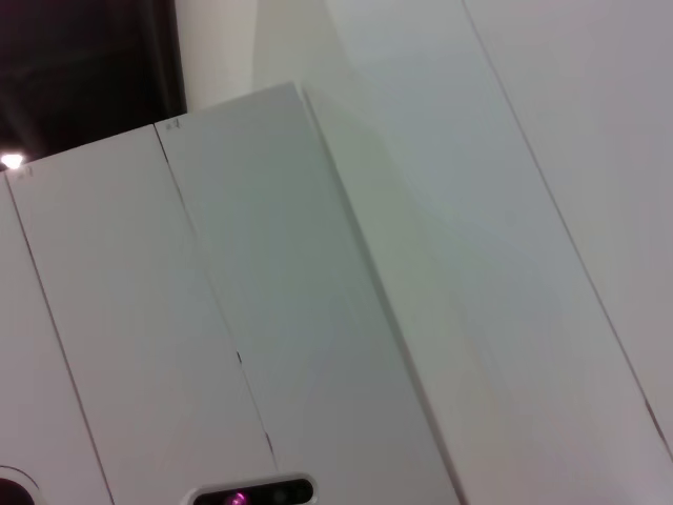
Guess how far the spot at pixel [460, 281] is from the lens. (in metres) Roughly 1.06 meters.
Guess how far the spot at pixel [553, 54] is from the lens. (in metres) Roughly 0.67 meters.
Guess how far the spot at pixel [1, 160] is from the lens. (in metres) Roughly 4.53 meters.
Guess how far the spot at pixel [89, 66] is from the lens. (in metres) Roughly 4.33 meters.
